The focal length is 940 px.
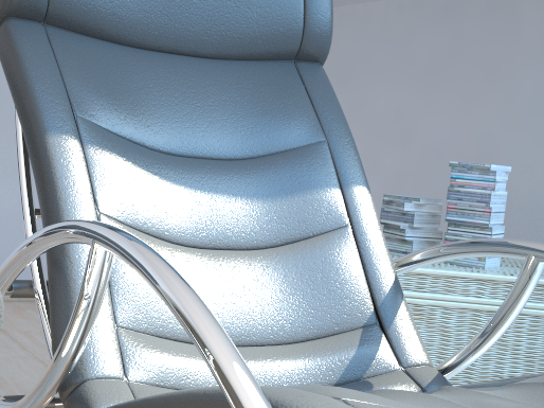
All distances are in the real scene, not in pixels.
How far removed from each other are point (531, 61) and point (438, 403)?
2677mm

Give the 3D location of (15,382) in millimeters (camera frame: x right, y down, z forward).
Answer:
(-797, 552, 2854)

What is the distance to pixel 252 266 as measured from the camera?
1689 mm

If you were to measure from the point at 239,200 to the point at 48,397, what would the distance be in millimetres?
575

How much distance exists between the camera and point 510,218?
3586 millimetres

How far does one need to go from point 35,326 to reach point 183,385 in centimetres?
240

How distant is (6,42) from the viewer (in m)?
1.70

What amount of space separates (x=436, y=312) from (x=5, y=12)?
4.53 ft

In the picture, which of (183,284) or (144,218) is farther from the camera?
(144,218)

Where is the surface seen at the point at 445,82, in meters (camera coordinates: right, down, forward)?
(0.71, -0.50, 3.94)

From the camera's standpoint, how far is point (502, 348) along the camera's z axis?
2533 mm

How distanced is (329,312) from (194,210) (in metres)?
0.31

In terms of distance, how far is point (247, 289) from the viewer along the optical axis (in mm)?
1649

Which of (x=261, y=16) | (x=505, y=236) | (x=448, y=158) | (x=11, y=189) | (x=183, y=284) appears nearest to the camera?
(x=183, y=284)

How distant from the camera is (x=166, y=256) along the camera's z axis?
62.7 inches

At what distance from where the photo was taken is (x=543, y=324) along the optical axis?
99.7 inches

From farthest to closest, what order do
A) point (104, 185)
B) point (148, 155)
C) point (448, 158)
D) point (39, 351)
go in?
1. point (448, 158)
2. point (39, 351)
3. point (148, 155)
4. point (104, 185)

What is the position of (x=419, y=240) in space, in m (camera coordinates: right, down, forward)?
(0.44, 0.11, 2.82)

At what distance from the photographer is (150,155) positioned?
170cm

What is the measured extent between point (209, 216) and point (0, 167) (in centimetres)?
267

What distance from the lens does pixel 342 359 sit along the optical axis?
64.3 inches

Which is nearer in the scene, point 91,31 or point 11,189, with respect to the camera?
point 91,31

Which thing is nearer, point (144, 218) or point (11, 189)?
point (144, 218)
